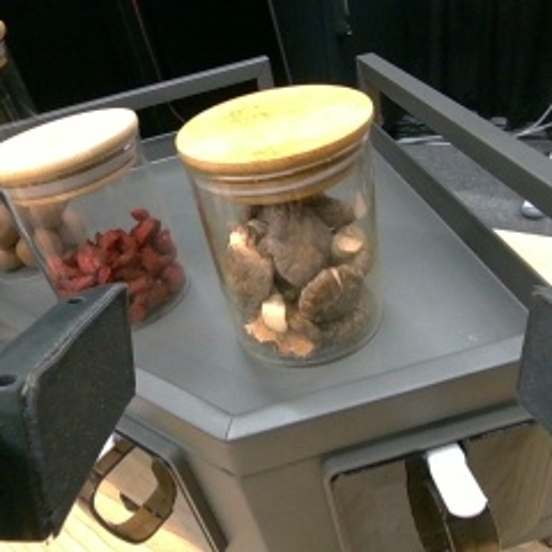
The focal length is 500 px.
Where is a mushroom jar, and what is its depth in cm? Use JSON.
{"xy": [274, 150], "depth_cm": 14.7}
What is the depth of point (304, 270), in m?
0.170
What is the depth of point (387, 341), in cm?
19.9
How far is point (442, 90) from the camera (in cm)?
196.7
